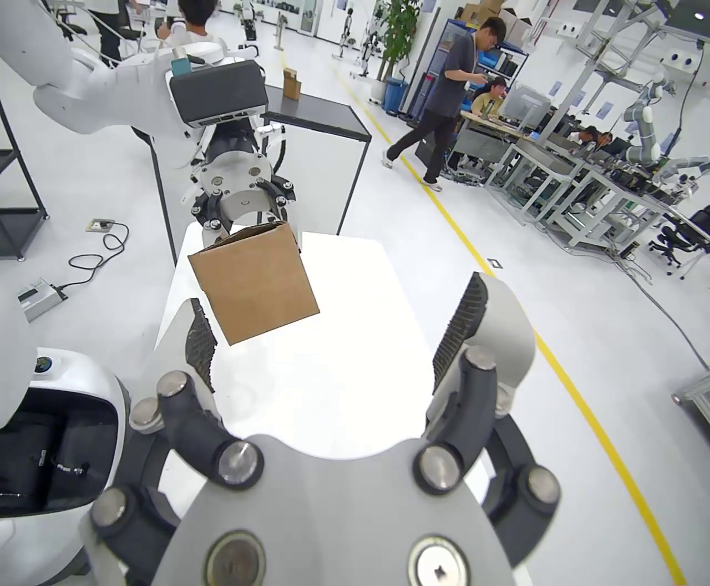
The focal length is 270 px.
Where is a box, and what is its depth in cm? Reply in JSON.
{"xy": [252, 277], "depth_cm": 22.2}
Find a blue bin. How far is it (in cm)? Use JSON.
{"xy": [395, 88], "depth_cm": 437.8}
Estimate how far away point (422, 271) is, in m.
1.952
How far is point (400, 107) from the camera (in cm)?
462.2
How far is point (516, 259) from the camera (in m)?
2.471
